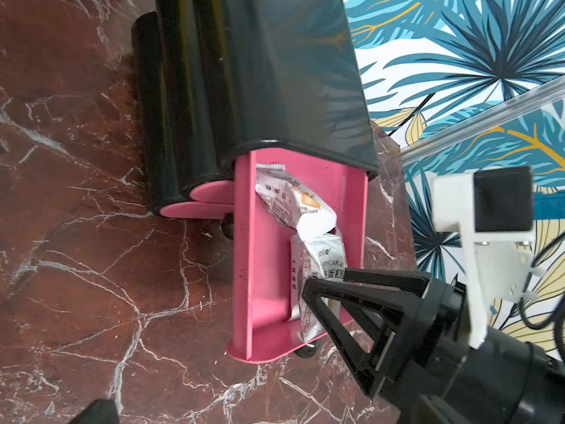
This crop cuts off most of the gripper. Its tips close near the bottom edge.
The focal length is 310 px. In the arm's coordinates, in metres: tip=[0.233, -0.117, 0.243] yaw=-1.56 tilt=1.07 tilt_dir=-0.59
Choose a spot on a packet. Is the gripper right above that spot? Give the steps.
Packet: pixel (295, 205)
Going straight down, the gripper lands at: (57, 375)
Gap right in the image ≈ 0.100 m
Gap up in the image ≈ 0.118 m
Image right, in the arm's axes = (cos(yaw), sin(yaw)) = (cos(-1.56), sin(-1.56)) = (0.011, -1.000)
Image up, in the arm's axes = (-sin(yaw), cos(yaw)) = (1.000, 0.011)
Move = gap right · image right + gap up · image up = 0.100 · (0.011, -1.000) + 0.118 · (1.000, 0.011) = (0.119, -0.099) m
Goal = tip + move = (0.233, -0.117) + (0.119, -0.099) = (0.352, -0.216) m
Distance to move = √(0.119² + (-0.099)²) = 0.155 m
Lined up (within 0.02 m)? 0.155 ≥ 0.02, so no
